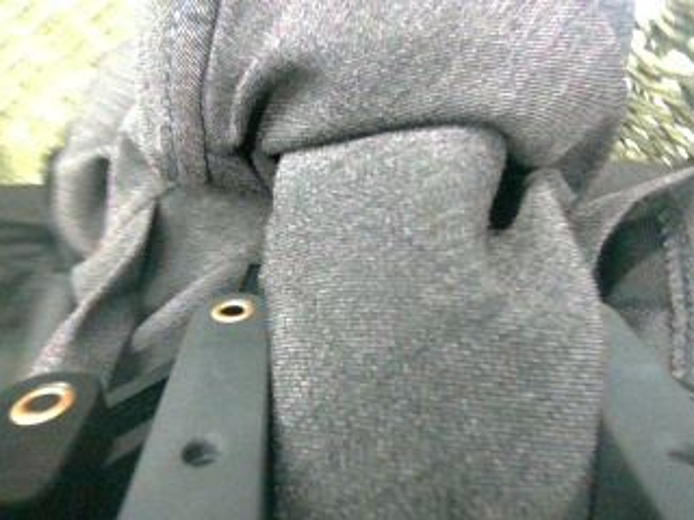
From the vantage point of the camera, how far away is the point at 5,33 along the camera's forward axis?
24.4 centimetres

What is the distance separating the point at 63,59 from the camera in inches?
10.56

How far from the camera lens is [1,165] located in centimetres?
27.7

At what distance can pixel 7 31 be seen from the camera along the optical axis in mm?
244

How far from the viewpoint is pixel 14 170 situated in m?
0.28

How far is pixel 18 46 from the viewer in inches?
9.89
